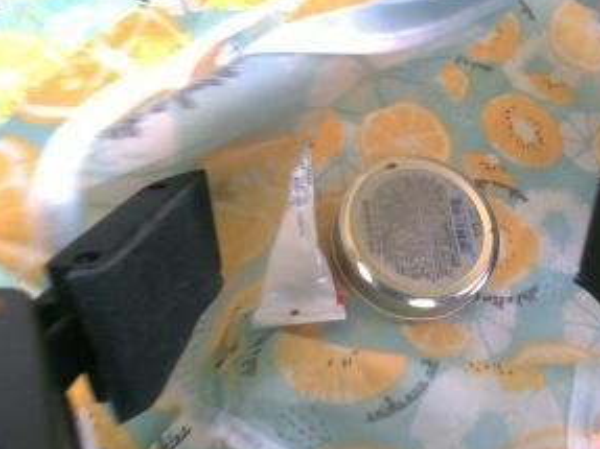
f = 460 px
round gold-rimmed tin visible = Yes
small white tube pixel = x=295, y=257
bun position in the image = No bun visible
